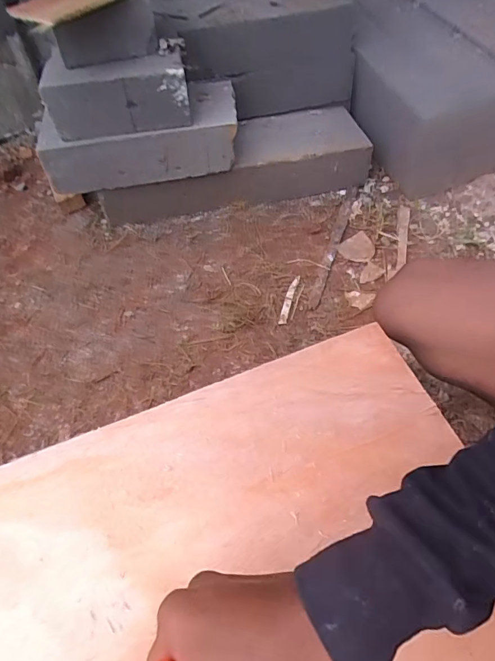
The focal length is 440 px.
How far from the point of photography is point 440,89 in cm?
95.5

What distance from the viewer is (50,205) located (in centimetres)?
101.6

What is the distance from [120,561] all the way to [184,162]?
0.71m

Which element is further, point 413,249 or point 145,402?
point 413,249

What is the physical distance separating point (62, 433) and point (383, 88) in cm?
96.6

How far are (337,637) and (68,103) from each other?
845mm

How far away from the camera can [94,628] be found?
0.35 meters

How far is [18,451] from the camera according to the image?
2.161 ft

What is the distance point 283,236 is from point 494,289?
528 millimetres

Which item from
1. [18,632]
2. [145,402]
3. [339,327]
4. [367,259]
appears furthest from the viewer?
[367,259]

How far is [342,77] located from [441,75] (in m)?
0.21

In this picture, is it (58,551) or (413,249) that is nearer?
(58,551)

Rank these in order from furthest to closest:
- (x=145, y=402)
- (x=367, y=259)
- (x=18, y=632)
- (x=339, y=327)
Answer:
(x=367, y=259) > (x=339, y=327) > (x=145, y=402) > (x=18, y=632)

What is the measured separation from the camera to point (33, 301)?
0.84 m

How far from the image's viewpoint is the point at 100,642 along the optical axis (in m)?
0.34

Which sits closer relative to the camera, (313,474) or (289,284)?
(313,474)

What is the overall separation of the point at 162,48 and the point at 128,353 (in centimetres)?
54.0

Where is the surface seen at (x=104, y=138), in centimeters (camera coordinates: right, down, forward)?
(-25.7, -34.6, 79.2)

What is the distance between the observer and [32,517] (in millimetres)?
402

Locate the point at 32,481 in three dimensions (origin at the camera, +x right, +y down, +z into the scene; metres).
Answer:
(-0.206, 0.144, 0.422)

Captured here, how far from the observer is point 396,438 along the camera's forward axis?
1.361 ft

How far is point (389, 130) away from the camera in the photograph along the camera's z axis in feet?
3.57

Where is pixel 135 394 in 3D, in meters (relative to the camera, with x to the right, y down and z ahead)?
(-0.176, 0.101, 0.694)
